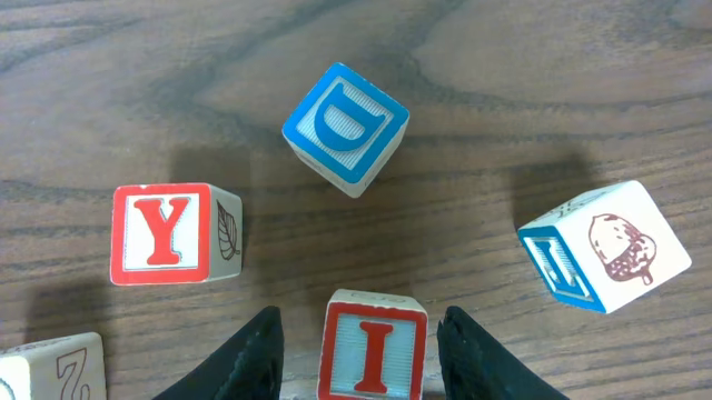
Input: Give the sideways, vertical and forward/back distances from the fingertips to the arrow block near 50,368. In centimeters, please.
Output: 9.3 cm to the left; 2.2 cm down; 0.4 cm forward
Input: to point at the red-edged block near 176,227 how must the gripper move in left right and up down
In centimeters, please.
Output: 5.4 cm to the left; 1.7 cm up
Input: Along the gripper's forward direction, how far do the fingertips have left to the red-edged block near 176,227? In centimeters, please.
Output: 2.3 cm
